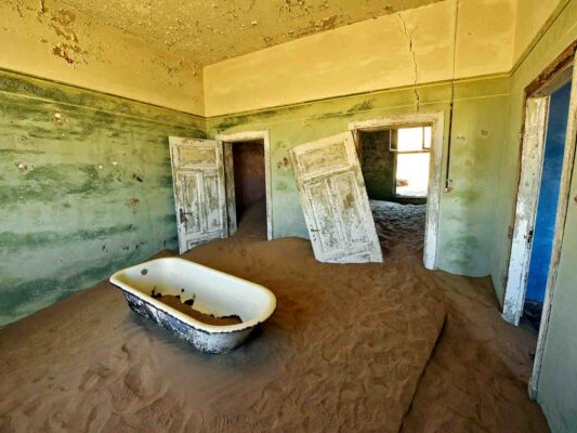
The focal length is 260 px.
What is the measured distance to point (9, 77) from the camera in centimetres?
290

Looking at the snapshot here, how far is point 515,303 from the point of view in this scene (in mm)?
2331

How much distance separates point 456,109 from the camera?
9.91ft

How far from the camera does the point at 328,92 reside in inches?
149

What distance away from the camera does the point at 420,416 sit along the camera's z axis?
1.65 m

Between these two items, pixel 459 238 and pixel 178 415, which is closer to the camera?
pixel 178 415

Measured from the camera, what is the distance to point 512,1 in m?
2.62

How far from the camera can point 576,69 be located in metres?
1.38

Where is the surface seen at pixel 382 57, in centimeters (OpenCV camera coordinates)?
(123, -205, 336)

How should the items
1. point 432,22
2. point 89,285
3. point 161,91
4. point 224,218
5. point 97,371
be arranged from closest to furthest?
point 97,371 → point 432,22 → point 89,285 → point 161,91 → point 224,218

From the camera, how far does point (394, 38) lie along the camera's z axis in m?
3.26

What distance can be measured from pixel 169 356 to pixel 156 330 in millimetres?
418

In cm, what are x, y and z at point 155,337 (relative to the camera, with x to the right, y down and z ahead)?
(-116, 106, 238)

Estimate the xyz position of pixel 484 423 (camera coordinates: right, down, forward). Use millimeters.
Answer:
(1210, 1275, 1572)

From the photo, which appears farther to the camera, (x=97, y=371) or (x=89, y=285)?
(x=89, y=285)

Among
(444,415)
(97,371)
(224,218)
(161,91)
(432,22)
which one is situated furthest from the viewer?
(224,218)

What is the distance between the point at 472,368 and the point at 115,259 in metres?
4.36

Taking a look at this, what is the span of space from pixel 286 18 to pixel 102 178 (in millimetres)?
3226

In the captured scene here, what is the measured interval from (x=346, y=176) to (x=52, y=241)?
3.72 metres

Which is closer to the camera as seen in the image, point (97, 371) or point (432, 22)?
point (97, 371)

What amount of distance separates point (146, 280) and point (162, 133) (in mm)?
2517

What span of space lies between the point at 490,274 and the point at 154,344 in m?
3.64

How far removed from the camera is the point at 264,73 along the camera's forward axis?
4.31 meters
